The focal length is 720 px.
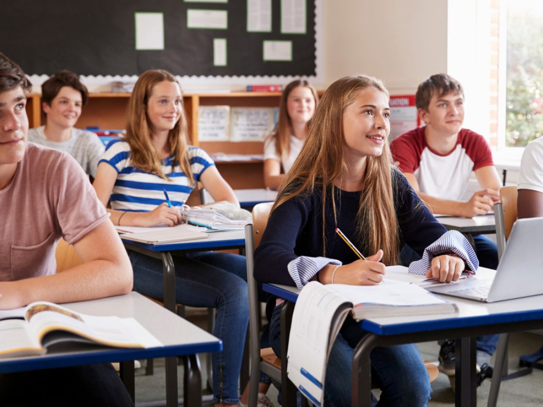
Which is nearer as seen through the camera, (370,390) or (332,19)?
(370,390)

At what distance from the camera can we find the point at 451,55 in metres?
4.44

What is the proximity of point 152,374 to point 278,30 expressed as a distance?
317 cm

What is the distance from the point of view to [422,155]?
359cm

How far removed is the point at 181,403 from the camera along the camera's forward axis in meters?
2.95

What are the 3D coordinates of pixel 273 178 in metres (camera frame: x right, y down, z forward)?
(0.01, -0.15, 4.44)

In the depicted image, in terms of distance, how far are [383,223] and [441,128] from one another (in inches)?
61.5

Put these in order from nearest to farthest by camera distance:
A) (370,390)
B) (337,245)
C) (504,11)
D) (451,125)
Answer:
(370,390)
(337,245)
(451,125)
(504,11)

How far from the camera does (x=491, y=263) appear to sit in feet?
11.0

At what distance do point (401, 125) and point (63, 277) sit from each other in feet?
11.8

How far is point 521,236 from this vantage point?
1.49 metres

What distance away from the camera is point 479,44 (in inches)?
177

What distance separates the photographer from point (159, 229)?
2.81 meters

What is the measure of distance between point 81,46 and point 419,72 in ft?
7.70

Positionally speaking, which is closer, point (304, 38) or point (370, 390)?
point (370, 390)

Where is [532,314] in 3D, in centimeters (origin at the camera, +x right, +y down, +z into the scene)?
(54, 23, 151)

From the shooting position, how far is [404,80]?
15.6 ft

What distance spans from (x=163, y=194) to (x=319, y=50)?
2879 millimetres

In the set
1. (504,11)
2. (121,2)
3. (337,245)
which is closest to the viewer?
(337,245)

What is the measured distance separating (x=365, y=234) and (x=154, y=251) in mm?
807

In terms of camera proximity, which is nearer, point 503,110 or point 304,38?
point 503,110

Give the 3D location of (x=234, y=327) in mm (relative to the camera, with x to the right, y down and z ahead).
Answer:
(-140, 468, 2729)

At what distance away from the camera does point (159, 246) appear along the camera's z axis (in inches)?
98.7
